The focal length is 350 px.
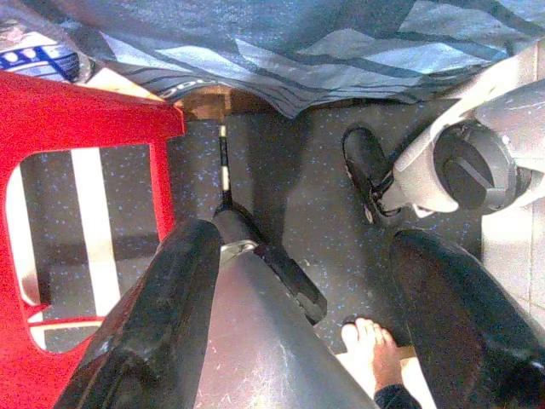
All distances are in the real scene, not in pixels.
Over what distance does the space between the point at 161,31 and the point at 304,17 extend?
117mm

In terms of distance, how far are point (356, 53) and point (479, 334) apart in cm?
29.7

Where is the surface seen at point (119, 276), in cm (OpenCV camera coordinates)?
(-28.8, 13.7, 64.3)

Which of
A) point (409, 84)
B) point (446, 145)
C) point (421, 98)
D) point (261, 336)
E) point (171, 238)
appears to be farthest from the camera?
point (421, 98)

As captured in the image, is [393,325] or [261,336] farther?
[393,325]

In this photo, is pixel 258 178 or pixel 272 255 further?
pixel 258 178

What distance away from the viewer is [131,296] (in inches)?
2.50

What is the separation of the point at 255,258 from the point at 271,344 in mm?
120

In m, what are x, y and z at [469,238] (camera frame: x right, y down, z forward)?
(0.406, 0.074, 0.716)

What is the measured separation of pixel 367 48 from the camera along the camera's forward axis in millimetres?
306

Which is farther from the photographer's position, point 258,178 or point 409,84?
point 258,178

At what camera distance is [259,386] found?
122mm

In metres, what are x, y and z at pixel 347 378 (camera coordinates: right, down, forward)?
(0.028, 0.067, 0.131)

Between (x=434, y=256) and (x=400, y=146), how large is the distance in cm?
62.9

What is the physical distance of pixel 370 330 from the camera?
2.308ft

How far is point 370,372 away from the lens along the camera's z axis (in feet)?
2.212

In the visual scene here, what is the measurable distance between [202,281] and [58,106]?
0.290m

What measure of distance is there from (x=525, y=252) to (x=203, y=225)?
2.467 ft

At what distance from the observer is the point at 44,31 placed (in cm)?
31.1

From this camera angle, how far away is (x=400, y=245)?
0.314 ft

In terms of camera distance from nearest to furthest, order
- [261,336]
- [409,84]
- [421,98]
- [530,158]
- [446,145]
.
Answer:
[261,336] → [530,158] → [446,145] → [409,84] → [421,98]

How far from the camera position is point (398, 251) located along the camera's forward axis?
0.319ft

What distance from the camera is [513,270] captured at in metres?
0.674
